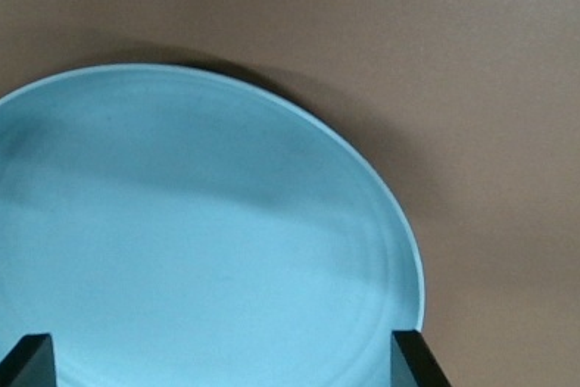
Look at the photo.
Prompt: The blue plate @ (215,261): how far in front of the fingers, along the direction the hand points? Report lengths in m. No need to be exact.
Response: That'd be 0.07 metres.

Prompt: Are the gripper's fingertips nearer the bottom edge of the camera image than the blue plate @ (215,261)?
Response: Yes.

